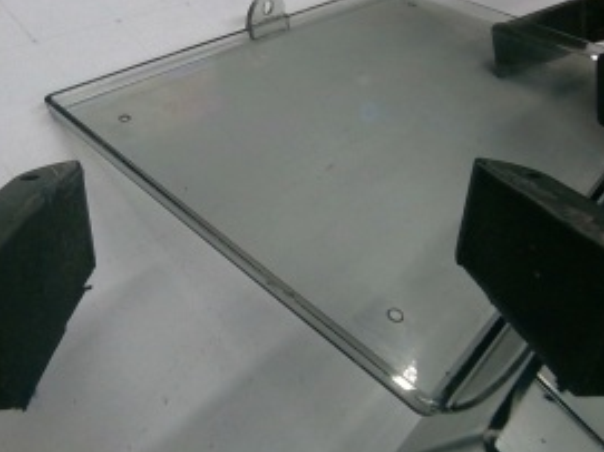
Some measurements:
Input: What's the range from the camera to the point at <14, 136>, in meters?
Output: The camera is separated from the point at <14, 136> by 0.119 m.
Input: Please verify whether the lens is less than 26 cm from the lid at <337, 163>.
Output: yes
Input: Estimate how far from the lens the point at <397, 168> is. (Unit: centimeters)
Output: Looking through the camera, the point at <397, 168> is about 16.8 cm away.
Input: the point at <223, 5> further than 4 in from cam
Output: yes
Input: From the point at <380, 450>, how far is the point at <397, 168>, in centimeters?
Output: The real-world distance between the point at <380, 450> and the point at <397, 168> is approximately 9.1 cm.
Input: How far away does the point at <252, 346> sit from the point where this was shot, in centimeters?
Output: Seen from the camera, the point at <252, 346> lies at a depth of 11.4 cm.
